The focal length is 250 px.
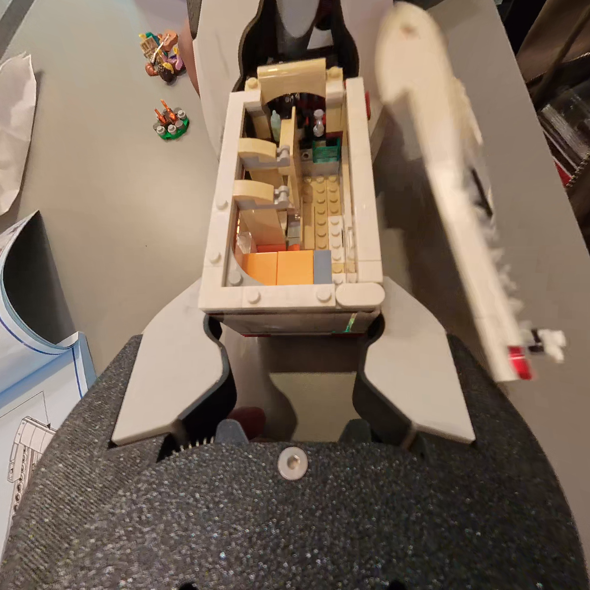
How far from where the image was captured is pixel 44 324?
187 mm

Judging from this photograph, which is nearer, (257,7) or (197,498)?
(197,498)

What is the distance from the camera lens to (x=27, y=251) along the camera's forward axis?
212mm

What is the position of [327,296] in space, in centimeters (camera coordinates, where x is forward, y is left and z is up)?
(8.1, -1.1, -0.1)

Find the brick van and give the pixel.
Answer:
(293, 198)

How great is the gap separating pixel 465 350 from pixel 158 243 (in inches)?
8.10

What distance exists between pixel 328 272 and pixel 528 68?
25.2cm

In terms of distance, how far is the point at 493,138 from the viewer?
0.573 feet

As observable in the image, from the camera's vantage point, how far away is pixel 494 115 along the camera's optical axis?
18.0 cm

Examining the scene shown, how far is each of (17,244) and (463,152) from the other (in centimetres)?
32.8

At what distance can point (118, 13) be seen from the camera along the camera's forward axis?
315mm

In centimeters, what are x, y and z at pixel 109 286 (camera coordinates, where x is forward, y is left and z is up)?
(18.8, 14.1, 0.7)

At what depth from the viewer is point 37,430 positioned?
0.155 meters

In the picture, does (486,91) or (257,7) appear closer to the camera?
(257,7)

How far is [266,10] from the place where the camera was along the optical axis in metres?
0.124

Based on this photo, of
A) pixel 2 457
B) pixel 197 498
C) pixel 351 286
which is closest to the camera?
pixel 197 498

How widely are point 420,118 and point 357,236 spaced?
51mm

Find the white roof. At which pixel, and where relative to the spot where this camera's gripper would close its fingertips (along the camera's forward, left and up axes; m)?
[447,191], offset (-0.062, -0.051, 0.024)

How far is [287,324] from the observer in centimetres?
10.4
